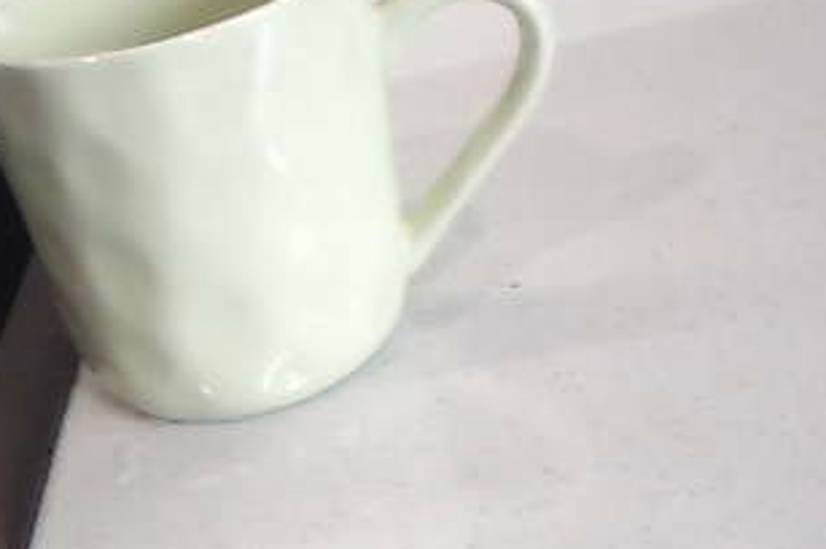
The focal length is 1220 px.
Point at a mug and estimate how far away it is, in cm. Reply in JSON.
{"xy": [178, 84], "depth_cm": 23.5}
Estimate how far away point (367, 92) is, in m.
0.262
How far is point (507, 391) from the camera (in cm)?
27.1
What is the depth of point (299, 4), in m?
0.237
